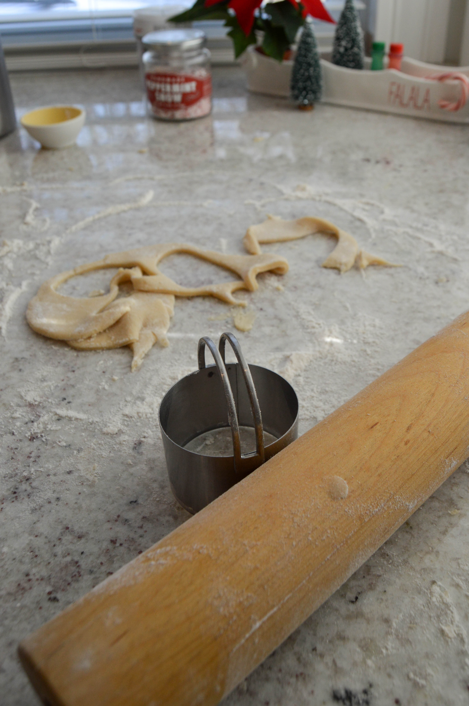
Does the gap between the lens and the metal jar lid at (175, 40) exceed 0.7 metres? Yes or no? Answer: Yes.
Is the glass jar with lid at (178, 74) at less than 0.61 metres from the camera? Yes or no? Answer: No.
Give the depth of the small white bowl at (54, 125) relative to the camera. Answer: 0.991 metres.
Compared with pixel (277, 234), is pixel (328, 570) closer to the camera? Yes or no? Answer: Yes.
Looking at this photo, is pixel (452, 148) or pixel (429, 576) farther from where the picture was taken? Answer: Pixel (452, 148).
